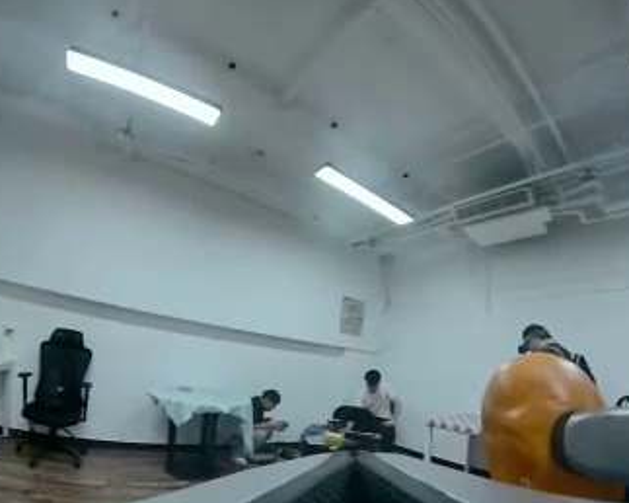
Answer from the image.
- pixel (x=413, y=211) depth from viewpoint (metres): 4.177
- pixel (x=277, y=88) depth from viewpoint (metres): 2.821
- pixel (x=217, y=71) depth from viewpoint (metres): 2.644
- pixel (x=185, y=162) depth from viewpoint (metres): 3.561
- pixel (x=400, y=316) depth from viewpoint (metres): 4.760
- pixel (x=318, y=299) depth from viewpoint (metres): 4.449
